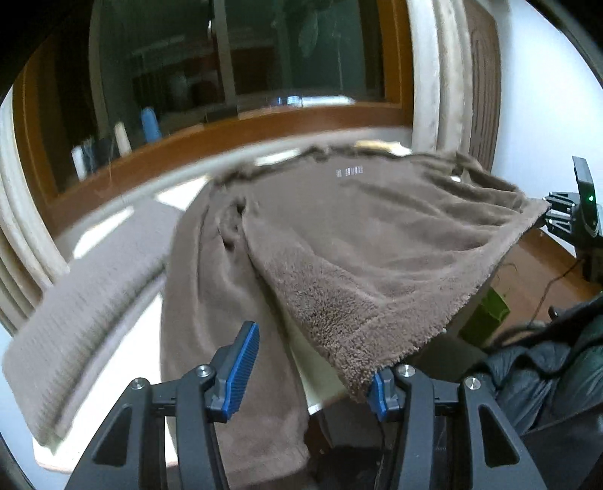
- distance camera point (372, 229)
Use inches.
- 12.9 in
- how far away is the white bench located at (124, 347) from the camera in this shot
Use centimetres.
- 23.9 cm
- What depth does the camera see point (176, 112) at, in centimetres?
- 57.2 cm
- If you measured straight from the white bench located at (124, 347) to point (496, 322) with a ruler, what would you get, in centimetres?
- 116.4 cm
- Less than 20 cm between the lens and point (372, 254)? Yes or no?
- No
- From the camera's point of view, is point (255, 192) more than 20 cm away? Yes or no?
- Yes
